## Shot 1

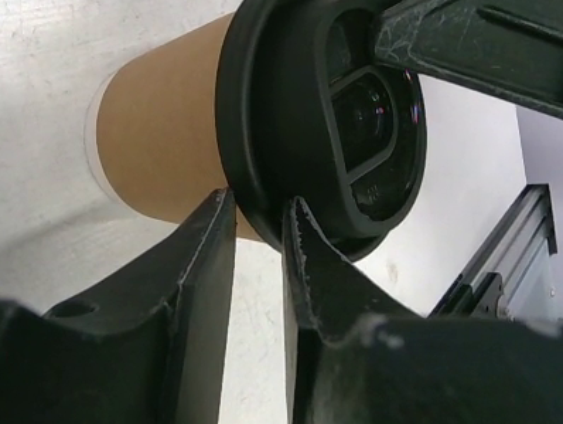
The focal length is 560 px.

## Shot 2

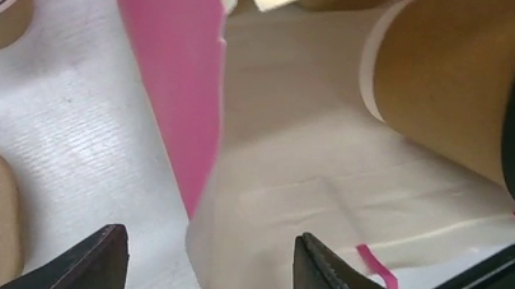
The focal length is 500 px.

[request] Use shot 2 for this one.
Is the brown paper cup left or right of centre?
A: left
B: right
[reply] B: right
